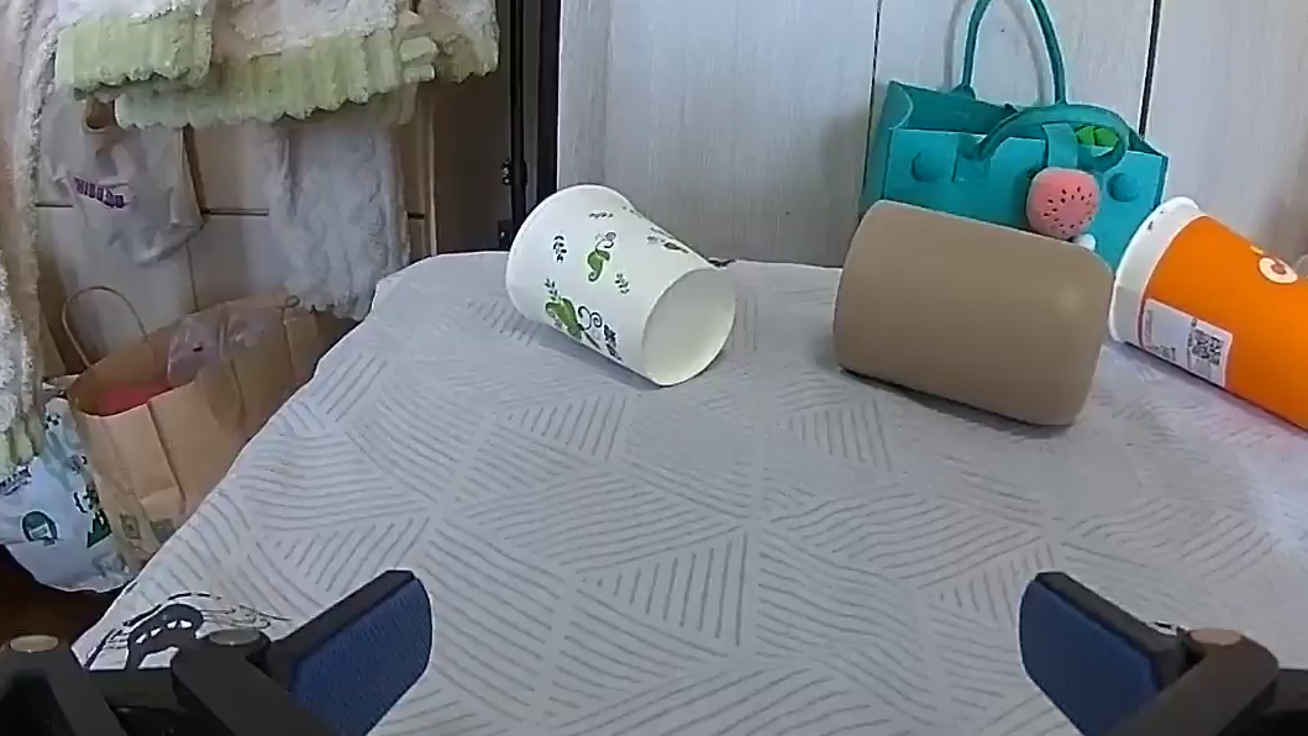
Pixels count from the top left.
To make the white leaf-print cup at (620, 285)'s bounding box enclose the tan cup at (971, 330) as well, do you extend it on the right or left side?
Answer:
right
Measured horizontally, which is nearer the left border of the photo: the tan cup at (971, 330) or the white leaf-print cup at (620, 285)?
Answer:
the white leaf-print cup
